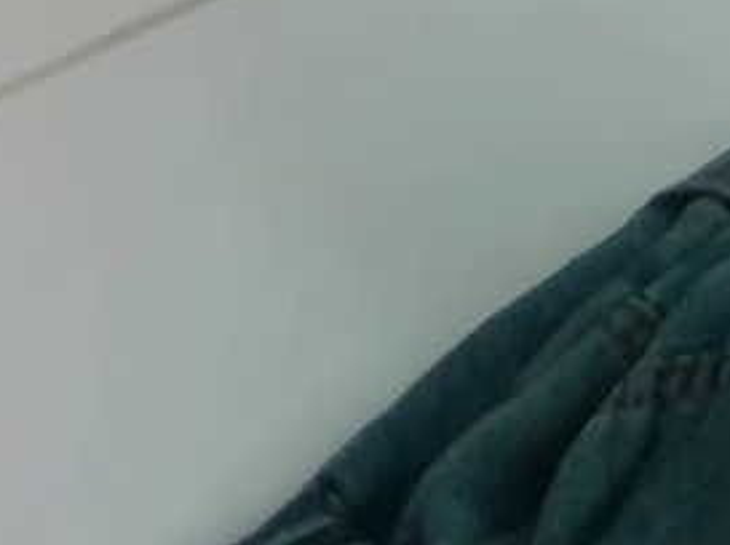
From the viewpoint of this photo, the spot at (413, 252) is 11.6in away.
In camera coordinates, the spot at (217, 28) has a depth of 13.4in.
Between the spot at (161, 308) and the spot at (183, 20), the nearer to the camera turns out to be the spot at (161, 308).
Seen from the camera, the spot at (332, 169) lies at a depth of 12.2in.
